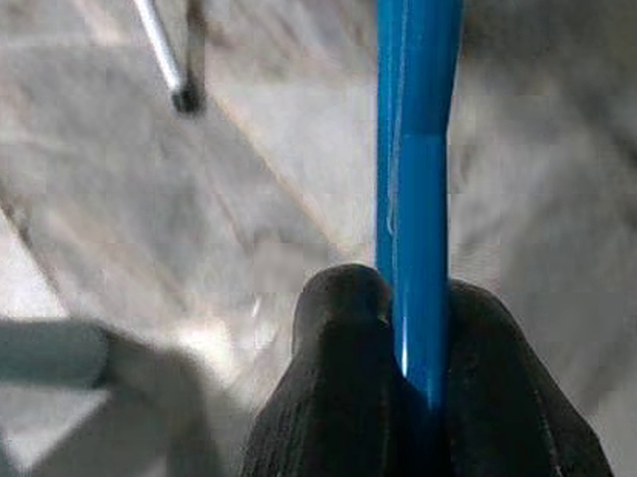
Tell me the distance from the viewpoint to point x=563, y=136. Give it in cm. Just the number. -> 70.9
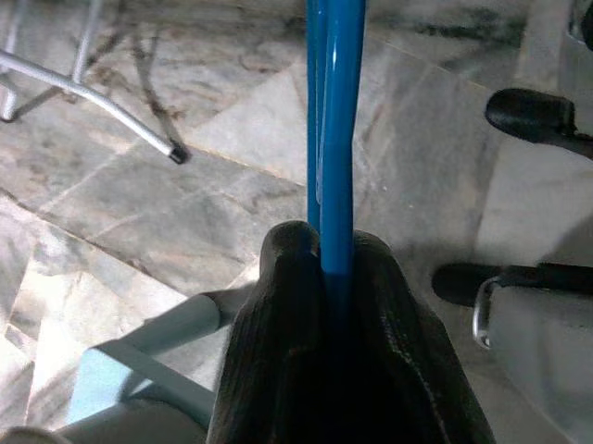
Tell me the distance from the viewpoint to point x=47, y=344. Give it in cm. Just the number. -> 93.8
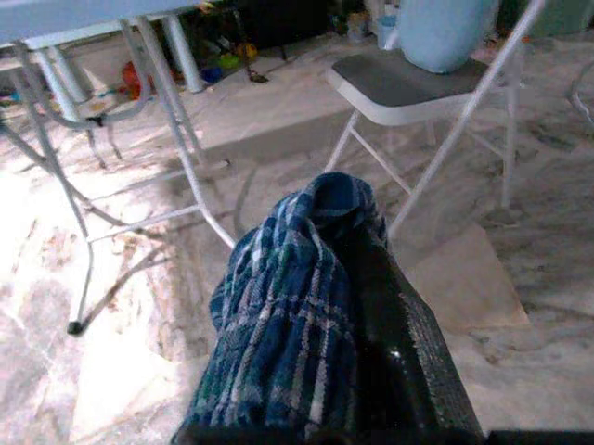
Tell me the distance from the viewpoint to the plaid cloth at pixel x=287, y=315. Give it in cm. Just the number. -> 6.4
